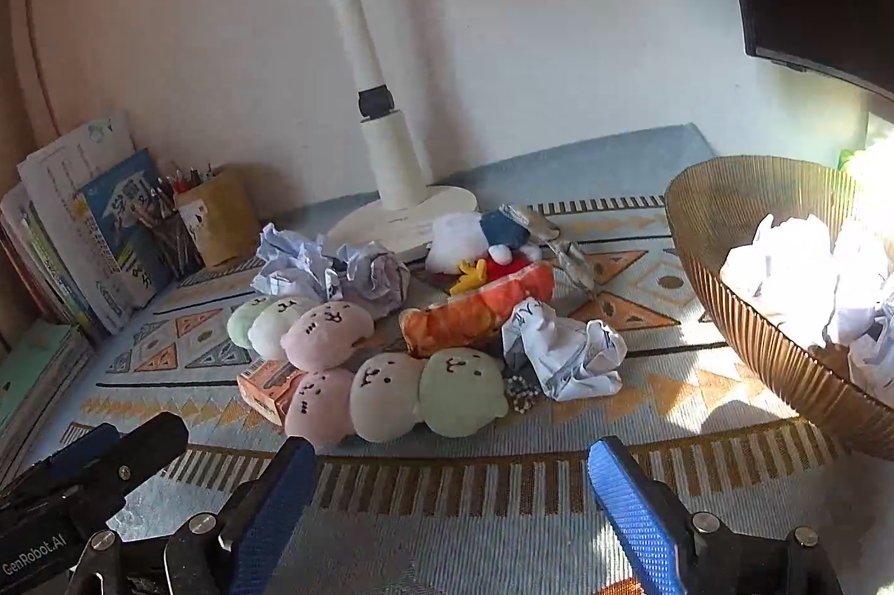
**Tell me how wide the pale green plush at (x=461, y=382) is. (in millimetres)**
It measures about 39mm.

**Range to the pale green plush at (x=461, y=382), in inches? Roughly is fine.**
Roughly 7in from the viewpoint.

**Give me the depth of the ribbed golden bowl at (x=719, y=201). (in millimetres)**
213mm, roughly.

